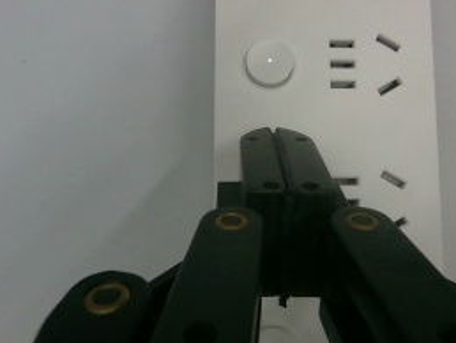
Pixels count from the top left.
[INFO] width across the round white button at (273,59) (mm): 15
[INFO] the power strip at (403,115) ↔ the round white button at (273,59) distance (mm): 43
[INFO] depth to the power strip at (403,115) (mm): 117
